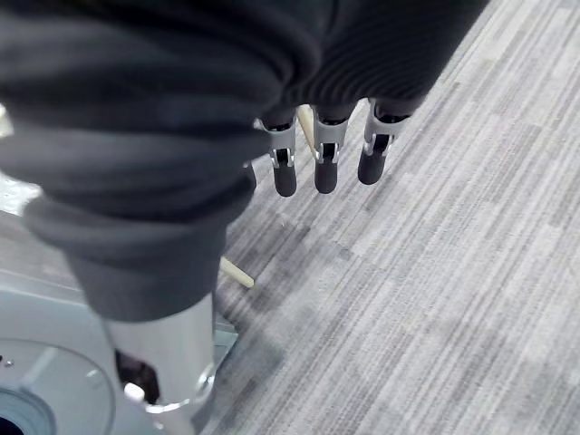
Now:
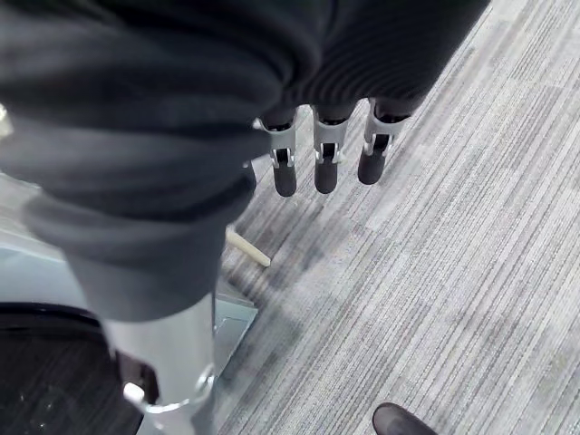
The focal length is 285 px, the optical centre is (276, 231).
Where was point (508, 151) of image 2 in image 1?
[490, 185]
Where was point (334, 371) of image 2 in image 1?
[315, 401]
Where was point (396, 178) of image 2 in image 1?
[382, 204]
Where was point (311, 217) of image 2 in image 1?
[297, 239]
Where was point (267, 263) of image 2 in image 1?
[250, 284]
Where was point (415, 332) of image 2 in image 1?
[397, 362]
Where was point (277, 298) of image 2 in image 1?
[259, 322]
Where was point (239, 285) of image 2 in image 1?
[219, 307]
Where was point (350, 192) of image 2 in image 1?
[337, 215]
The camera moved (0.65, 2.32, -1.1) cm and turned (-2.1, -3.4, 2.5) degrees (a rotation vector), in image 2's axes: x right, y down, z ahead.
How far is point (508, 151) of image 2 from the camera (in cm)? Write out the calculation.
Same point in image 1: (490, 185)
Lens distortion: small
Without the rotation = (490, 185) rotated by (2.1, 3.4, -2.5) degrees = (517, 161)
Shift in y = 161 - 151 = 10 px
Pixels from centre = 161 - 231 = -70 px
Depth = (focal length * move down - pixels from centre * move ahead) / shift = (285 * 2.32 - (-70) * (-1.1)) / 10 = (661.2 - 77) / 10 = 584.2 / 10 = 58.4 cm
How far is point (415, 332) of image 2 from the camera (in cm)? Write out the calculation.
Same point in image 1: (397, 362)
Lens distortion: small
Without the rotation = (397, 362) rotated by (2.1, 3.4, -2.5) degrees = (421, 347)
Shift in y = 347 - 332 = 15 px
Pixels from centre = 347 - 231 = 116 px
Depth = (focal length * move down - pixels from centre * move ahead) / shift = (285 * 2.32 - 116 * (-1.1)) / 15 = (661.2 - (-127.6)) / 15 = 788.8 / 15 = 52.6 cm
